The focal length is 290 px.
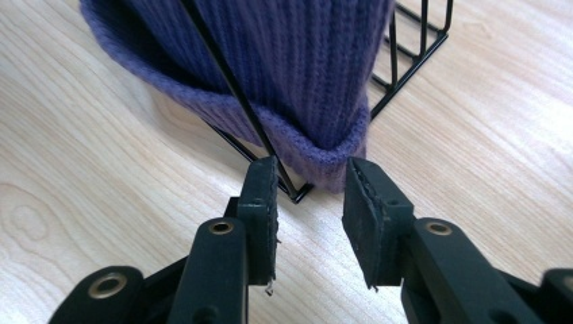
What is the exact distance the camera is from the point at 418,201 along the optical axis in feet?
0.542

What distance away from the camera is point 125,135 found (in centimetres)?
17.6

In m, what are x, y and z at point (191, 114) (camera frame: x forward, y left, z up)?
(0.181, 0.058, 0.029)

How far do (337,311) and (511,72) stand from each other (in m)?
0.192

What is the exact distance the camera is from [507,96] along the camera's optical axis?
0.190 meters

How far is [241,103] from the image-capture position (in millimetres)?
107

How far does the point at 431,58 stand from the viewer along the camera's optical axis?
0.199 meters

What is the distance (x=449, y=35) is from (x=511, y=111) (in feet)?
0.220

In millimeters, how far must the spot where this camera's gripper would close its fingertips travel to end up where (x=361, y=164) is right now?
26

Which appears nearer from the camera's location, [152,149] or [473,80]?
[152,149]

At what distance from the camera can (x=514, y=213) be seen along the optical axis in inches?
6.45

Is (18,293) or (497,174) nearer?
(18,293)

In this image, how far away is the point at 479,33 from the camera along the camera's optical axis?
0.208m

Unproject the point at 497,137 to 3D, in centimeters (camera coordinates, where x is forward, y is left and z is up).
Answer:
(18.0, -13.1, 1.5)

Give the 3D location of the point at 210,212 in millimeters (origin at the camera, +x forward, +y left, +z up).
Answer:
(161, 42, -28)

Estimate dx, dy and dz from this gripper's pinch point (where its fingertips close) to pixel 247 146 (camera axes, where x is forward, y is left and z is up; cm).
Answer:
(6.1, 3.1, 1.6)

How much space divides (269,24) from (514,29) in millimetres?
220

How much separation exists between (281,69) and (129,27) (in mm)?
108

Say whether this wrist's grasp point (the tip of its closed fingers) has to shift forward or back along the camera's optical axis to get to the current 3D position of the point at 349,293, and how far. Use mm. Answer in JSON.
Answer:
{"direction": "forward", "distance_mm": 37}

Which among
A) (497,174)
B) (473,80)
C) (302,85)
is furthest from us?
(473,80)

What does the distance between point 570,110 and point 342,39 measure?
0.663 ft

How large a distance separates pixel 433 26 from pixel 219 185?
0.182m

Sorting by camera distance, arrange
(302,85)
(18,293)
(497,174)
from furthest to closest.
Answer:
(497,174) → (18,293) → (302,85)

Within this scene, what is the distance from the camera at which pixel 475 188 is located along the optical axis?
0.168 m

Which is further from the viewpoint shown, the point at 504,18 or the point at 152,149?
the point at 504,18

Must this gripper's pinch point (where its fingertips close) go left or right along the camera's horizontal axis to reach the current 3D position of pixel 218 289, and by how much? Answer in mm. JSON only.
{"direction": "left", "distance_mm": 21}

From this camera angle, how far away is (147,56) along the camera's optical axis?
14.3 centimetres
